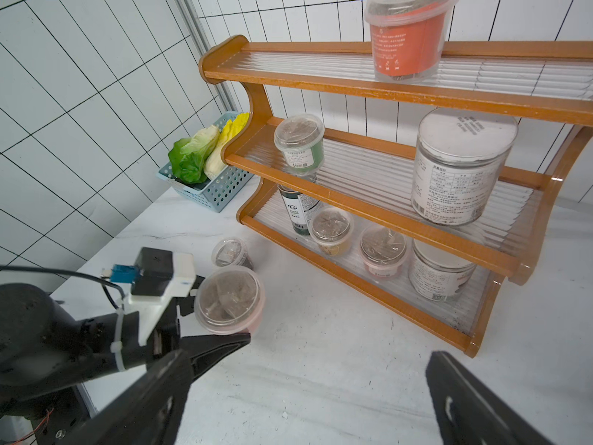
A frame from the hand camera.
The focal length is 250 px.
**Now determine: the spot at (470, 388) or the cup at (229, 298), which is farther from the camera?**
cup at (229, 298)

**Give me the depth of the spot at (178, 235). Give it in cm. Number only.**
65

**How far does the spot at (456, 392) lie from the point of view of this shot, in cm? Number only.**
8

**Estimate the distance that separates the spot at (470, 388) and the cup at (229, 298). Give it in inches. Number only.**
11

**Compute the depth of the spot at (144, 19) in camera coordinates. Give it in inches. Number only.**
26

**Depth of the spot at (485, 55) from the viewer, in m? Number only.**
0.24

